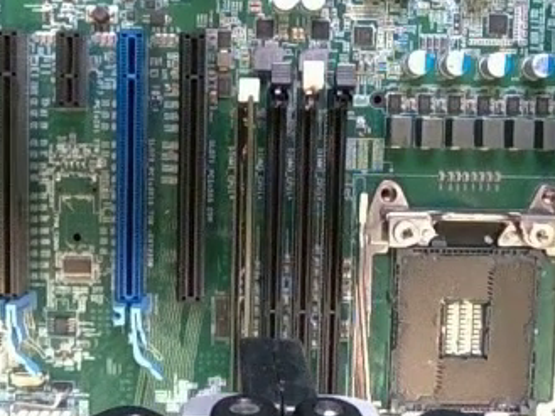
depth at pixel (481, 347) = 24.3 centimetres
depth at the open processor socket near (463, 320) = 24.1 centimetres
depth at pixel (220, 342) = 23.4 centimetres
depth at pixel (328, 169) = 22.8 centimetres
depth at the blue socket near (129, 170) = 21.9 centimetres
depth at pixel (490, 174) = 23.6 centimetres
